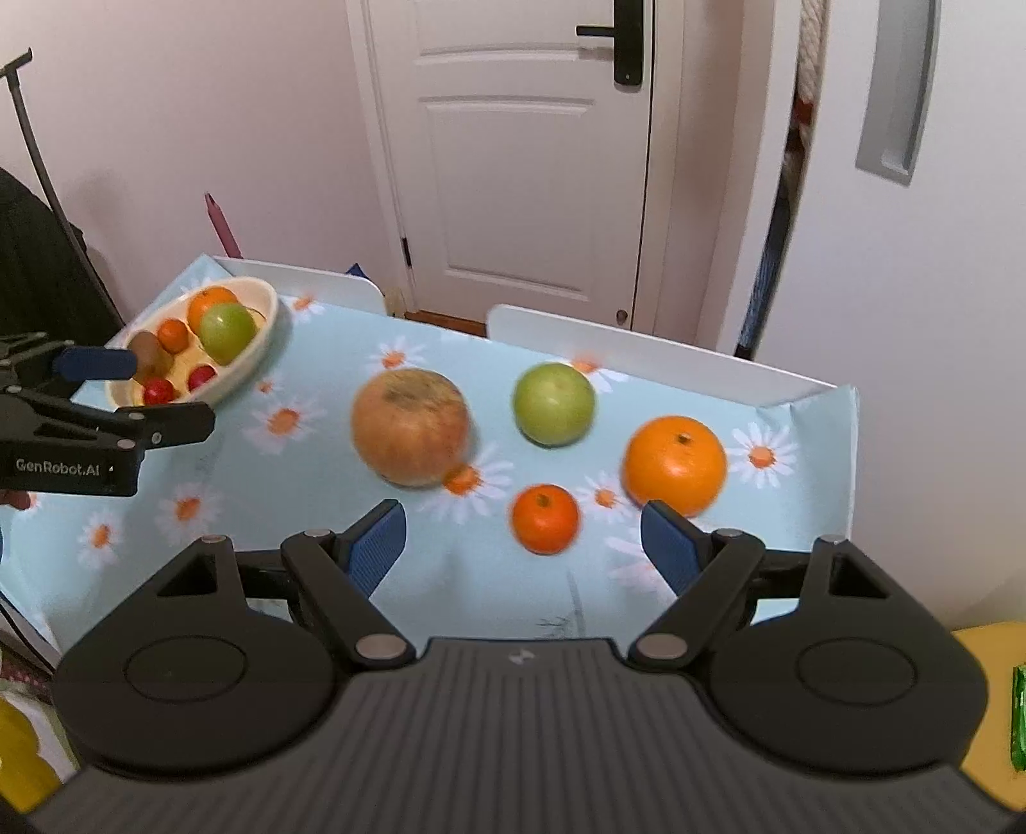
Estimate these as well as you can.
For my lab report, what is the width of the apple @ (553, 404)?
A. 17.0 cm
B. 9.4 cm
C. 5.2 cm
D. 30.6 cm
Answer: C
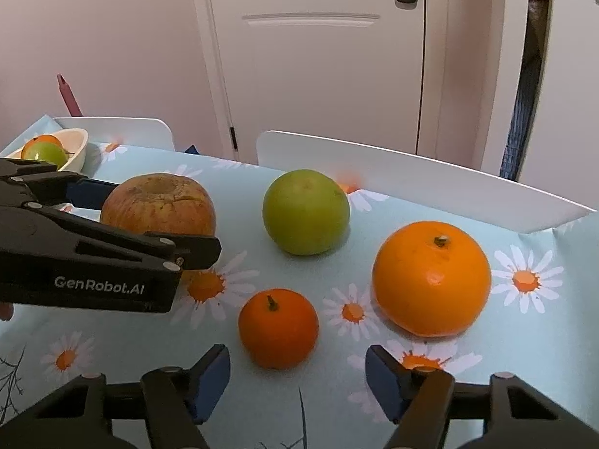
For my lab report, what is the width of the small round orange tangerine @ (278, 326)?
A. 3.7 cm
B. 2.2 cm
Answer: A
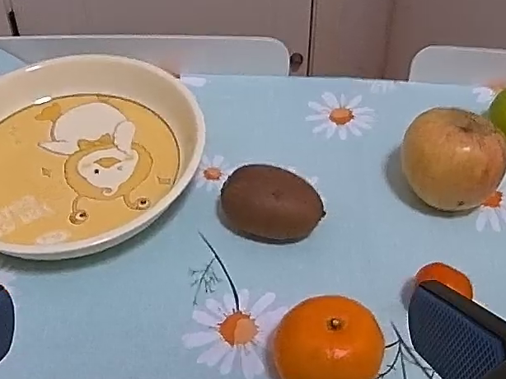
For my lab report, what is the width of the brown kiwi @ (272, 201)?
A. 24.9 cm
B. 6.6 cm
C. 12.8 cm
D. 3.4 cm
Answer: B
